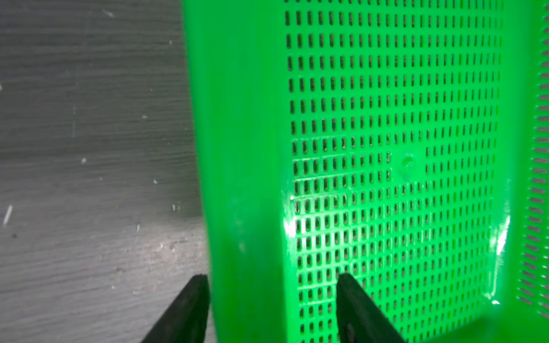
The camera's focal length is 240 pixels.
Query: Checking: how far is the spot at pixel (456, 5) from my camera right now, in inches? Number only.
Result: 6.3
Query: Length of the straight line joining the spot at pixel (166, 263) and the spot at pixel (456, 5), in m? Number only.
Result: 0.244
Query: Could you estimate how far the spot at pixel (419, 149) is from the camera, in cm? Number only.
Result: 17.2
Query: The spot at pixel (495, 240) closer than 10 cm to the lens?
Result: No
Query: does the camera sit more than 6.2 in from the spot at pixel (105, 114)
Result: No
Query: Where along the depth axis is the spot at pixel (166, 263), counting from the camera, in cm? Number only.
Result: 14.6
